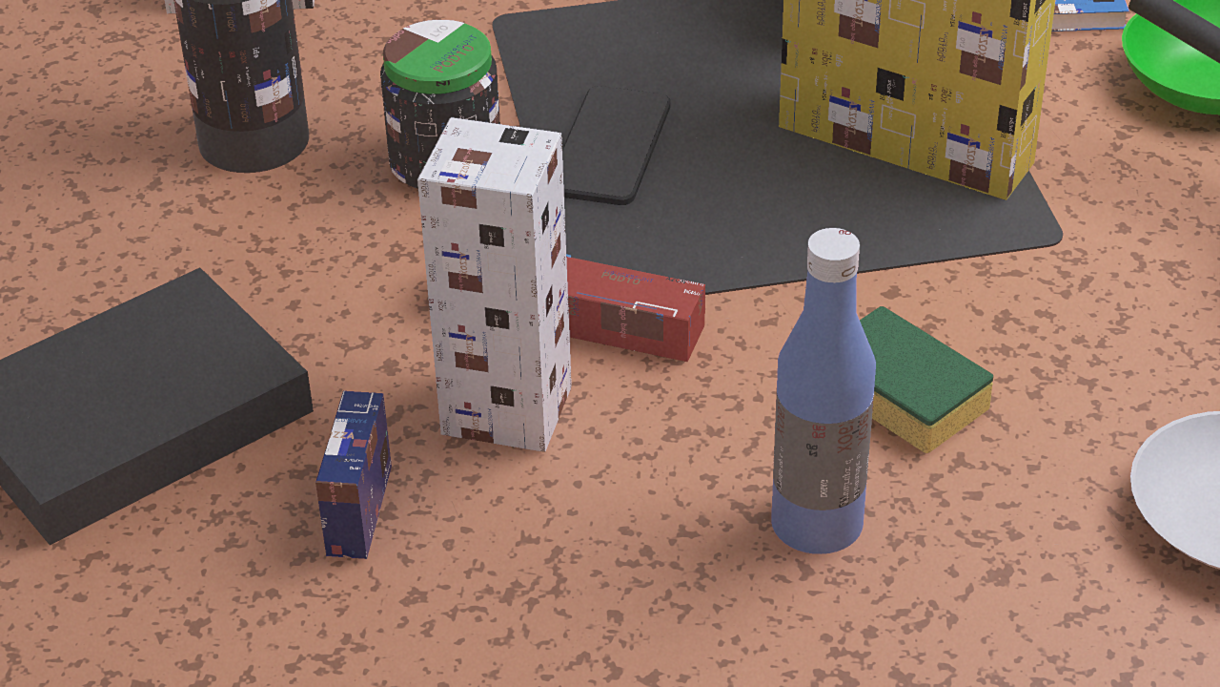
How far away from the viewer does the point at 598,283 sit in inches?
63.33

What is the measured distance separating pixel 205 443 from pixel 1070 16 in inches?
32.61

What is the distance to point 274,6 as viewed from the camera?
170.1 centimetres

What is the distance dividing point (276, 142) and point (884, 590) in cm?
62.9

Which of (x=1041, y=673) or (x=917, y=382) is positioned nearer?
(x=1041, y=673)

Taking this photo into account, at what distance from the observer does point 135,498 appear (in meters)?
1.51

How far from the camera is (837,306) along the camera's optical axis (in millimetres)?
1345

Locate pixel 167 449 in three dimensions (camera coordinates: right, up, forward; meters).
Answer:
(-0.292, -0.070, 1.501)

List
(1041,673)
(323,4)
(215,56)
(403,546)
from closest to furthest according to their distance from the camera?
(1041,673)
(403,546)
(215,56)
(323,4)

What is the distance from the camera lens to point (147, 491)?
4.954 ft

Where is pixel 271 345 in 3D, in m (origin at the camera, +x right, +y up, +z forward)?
(-0.233, -0.002, 1.566)

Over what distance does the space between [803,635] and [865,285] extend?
13.55 inches

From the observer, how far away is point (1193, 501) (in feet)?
4.88

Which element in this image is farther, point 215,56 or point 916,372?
point 215,56

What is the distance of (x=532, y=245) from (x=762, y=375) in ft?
0.81

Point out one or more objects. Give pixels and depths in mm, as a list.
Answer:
- box [138,402]: 1525 mm

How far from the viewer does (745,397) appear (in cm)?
157.5

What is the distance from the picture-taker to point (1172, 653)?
4.575ft
